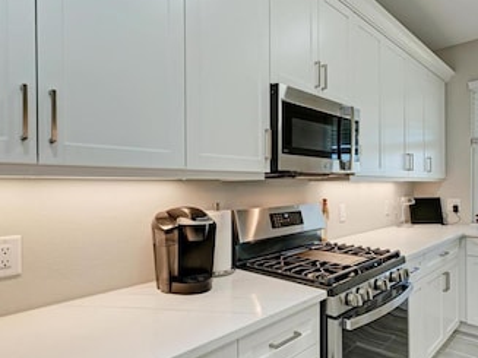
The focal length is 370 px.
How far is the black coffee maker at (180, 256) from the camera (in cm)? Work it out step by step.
Opposite edges: (184, 206), (184, 294)
Real size ≈ 33.4 cm
Apparent size = 294 - 206 = 88 px
Distance = focal length × real size / apparent size = 370 × 33.4 / 88 = 140.4 cm
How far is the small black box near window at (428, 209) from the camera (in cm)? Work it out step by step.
Opposite edges: (409, 210), (443, 210)
Real size ≈ 34.0 cm
Apparent size = 443 - 409 = 34 px
Distance = focal length × real size / apparent size = 370 × 34.0 / 34 = 370.0 cm
